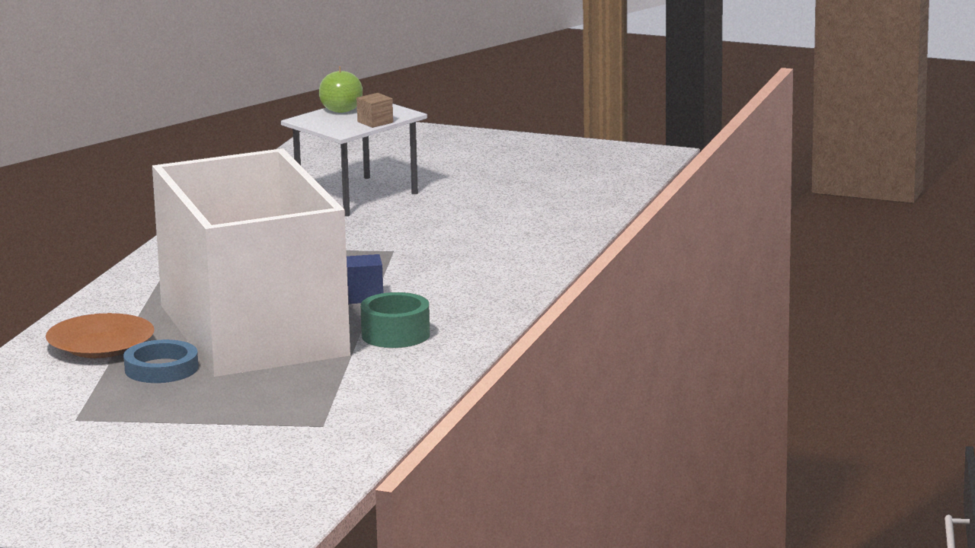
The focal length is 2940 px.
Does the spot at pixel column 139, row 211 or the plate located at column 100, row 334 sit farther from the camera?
spot at pixel column 139, row 211
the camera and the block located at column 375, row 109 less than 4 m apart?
no
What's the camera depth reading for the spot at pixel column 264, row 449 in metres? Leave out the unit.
3.89
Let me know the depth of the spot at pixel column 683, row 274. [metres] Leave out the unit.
4.44
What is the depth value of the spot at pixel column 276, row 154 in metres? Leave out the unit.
4.36
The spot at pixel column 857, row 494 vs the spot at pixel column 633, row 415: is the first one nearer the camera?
no
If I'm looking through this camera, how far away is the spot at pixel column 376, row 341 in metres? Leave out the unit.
4.22
